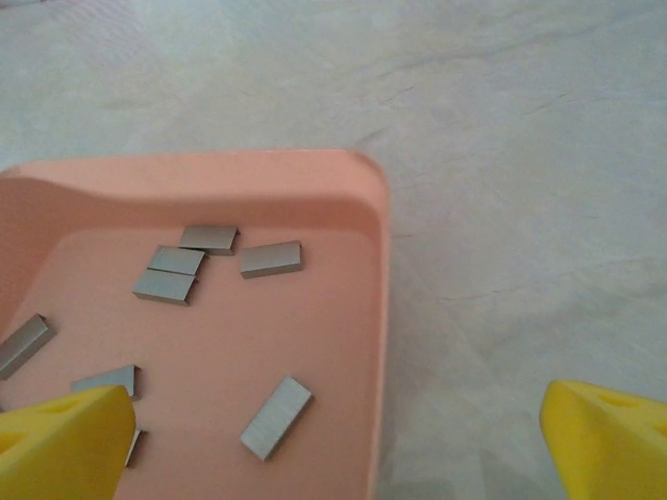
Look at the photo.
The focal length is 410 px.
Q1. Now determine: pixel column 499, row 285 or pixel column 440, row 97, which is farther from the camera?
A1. Pixel column 440, row 97.

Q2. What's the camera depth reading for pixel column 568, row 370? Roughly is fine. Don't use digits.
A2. Fourteen centimetres.

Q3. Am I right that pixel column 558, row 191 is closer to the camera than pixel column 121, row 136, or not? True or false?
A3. True.

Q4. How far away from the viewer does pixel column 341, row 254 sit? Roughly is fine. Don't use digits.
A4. Eighteen centimetres.

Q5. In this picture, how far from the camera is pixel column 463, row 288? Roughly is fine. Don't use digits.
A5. Sixteen centimetres.

